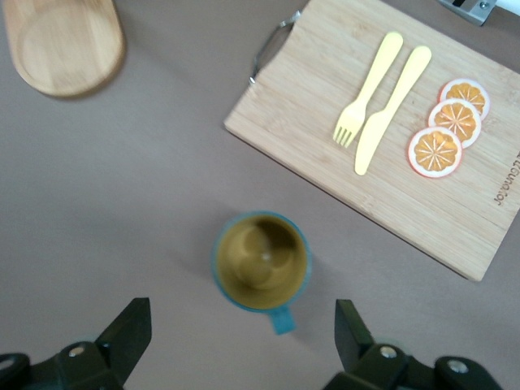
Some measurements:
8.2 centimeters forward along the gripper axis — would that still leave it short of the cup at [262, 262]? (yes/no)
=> yes
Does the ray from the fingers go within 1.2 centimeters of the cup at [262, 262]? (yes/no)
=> no
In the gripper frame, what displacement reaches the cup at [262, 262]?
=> 0.9 centimeters right, then 2.6 centimeters down, then 18.8 centimeters forward
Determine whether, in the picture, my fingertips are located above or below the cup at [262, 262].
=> below
